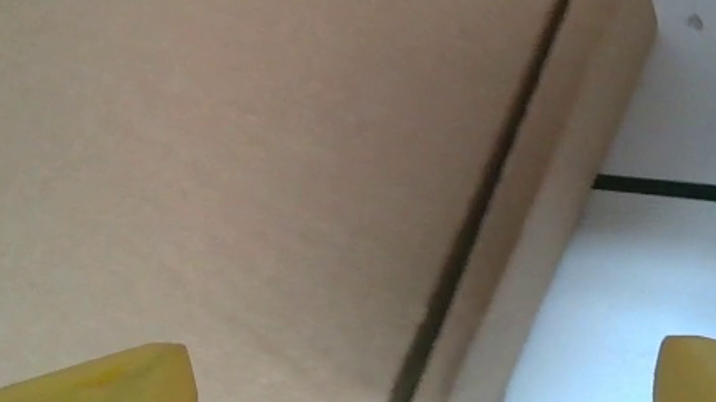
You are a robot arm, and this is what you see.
Input: For the TCP to reach the box at [210, 110], what translation is needed in the TCP frame? No need to be exact.
Output: left: 5 cm, up: 0 cm, forward: 8 cm
